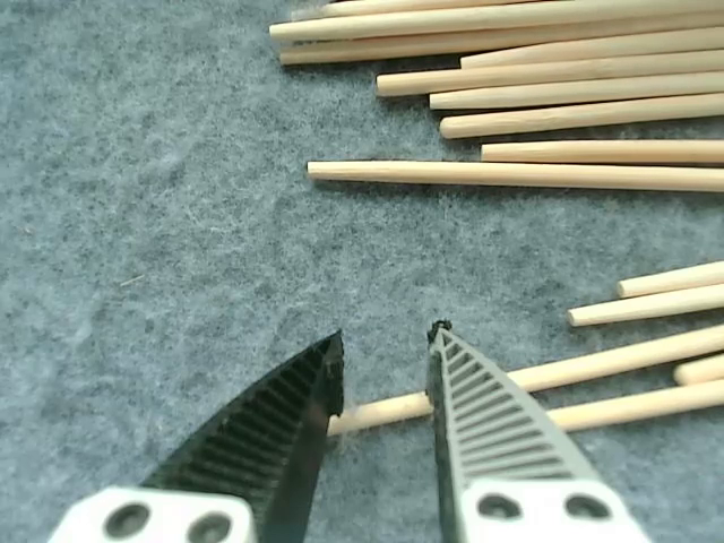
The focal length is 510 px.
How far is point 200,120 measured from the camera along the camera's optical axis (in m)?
0.143

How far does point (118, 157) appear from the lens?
0.471 ft

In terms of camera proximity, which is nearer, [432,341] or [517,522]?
[517,522]

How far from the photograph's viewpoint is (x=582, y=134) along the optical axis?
135 millimetres

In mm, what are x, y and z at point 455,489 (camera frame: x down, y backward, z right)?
(34, -79, 14)

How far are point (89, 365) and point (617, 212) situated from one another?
145mm

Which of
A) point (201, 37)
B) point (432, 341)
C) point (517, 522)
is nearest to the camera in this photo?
point (517, 522)

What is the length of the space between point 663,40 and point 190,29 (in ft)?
0.416

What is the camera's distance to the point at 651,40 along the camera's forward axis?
130mm

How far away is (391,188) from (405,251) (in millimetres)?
18

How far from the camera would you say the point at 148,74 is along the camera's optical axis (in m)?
0.145

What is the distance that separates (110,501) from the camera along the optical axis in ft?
0.227

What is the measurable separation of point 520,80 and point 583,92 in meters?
0.016

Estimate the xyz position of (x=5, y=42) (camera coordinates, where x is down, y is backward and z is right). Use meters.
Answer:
(-0.067, -0.150, -0.105)

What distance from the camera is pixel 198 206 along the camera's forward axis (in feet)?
0.461

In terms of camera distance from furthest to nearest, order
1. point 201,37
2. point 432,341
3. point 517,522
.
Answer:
point 201,37 → point 432,341 → point 517,522

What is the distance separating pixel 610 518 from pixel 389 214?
0.087m

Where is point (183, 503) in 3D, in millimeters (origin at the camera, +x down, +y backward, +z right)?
(31, -69, -24)

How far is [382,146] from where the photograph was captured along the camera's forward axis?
138mm

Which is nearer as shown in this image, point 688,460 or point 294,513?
point 294,513

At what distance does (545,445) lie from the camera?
86 mm
